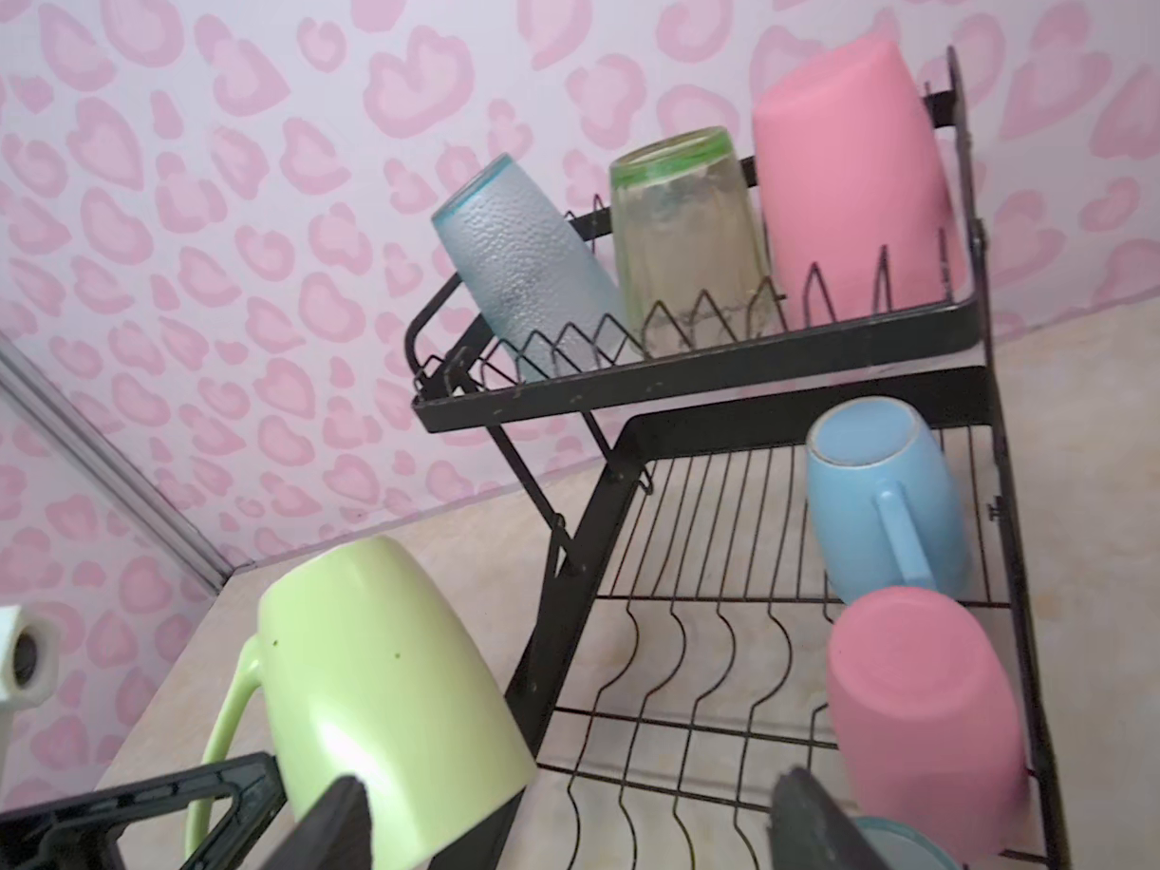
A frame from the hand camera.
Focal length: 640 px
1. Before I go further, how long is the pink tumbler near (919, 686)?
118 millimetres
